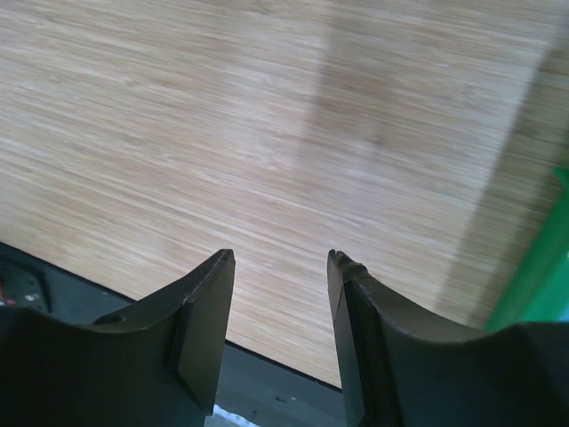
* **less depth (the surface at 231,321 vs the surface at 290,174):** The surface at 290,174.
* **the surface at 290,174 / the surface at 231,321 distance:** 16.1 cm.
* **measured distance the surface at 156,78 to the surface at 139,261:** 17.0 cm.
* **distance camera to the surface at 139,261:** 31.5 cm.
